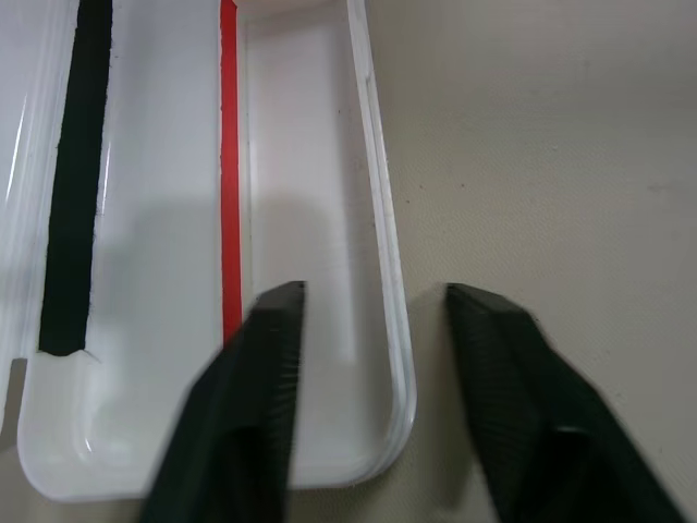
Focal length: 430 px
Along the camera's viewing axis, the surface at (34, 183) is 118 mm out.
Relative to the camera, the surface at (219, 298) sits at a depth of 119 mm.
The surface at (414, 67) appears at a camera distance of 124 mm.
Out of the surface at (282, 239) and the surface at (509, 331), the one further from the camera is the surface at (282, 239).
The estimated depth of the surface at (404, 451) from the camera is 92 mm.
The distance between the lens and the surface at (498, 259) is 104 mm.
